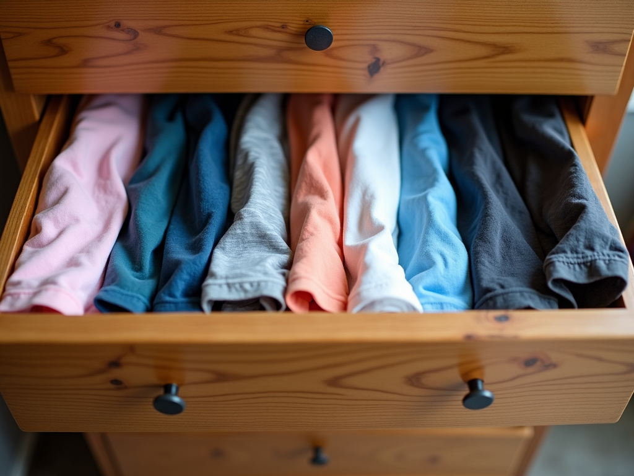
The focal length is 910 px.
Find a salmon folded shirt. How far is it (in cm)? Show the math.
Pixel: (314, 208)
Opposite edges: (311, 94), (318, 309)
Apparent size = √((318 − 311)² + (309 − 94)²) = 215 px
Physical size ≈ 23.7 cm
Distance = focal length × physical size / apparent size = 910 × 23.7 / 215 = 100.3 cm
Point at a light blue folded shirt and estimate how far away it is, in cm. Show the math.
Pixel: (428, 210)
Opposite edges: (413, 96), (442, 309)
Apparent size = √((442 − 413)² + (309 − 96)²) = 215 px
Physical size ≈ 23.9 cm
Distance = focal length × physical size / apparent size = 910 × 23.9 / 215 = 101.2 cm
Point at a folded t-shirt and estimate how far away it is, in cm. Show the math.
Pixel: (371, 204)
Opposite edges: (363, 96), (380, 311)
Apparent size = √((380 − 363)² + (311 − 96)²) = 216 px
Physical size ≈ 24.1 cm
Distance = focal length × physical size / apparent size = 910 × 24.1 / 216 = 101.5 cm
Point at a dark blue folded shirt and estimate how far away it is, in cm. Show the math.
Pixel: (196, 209)
Opposite edges: (179, 310), (212, 96)
Apparent size = √((212 − 179)² + (310 − 96)²) = 217 px
Physical size ≈ 24.1 cm
Distance = focal length × physical size / apparent size = 910 × 24.1 / 217 = 101.1 cm
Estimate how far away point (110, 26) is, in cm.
99.4
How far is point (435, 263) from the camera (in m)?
0.952
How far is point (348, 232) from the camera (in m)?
0.990
